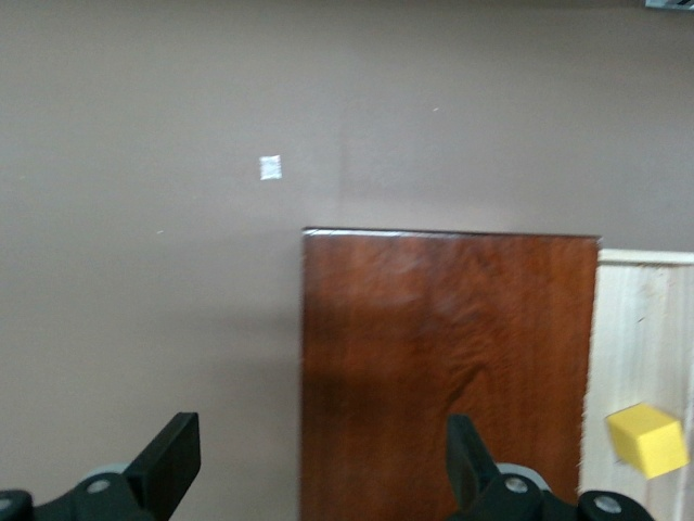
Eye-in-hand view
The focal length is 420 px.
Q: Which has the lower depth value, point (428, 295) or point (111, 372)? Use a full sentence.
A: Out of point (428, 295) and point (111, 372), closest to the camera is point (428, 295).
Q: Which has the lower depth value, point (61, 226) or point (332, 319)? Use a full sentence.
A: Out of point (61, 226) and point (332, 319), closest to the camera is point (332, 319).
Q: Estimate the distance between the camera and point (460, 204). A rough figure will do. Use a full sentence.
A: The image puts point (460, 204) at a depth of 560 millimetres.
